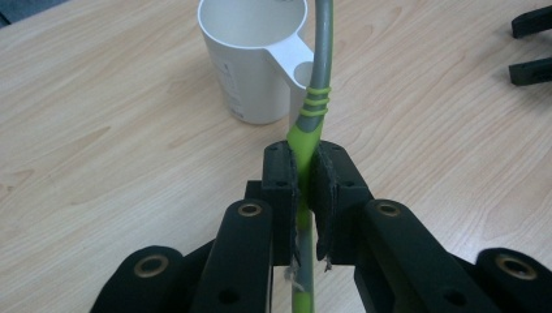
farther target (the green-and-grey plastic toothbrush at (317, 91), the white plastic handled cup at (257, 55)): The white plastic handled cup
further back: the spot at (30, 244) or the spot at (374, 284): The spot at (30, 244)
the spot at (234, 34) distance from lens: 23.2 cm
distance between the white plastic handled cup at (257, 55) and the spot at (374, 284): 15.2 cm
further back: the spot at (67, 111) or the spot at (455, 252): The spot at (67, 111)
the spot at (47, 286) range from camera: 20.7 cm
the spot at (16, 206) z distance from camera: 23.2 cm
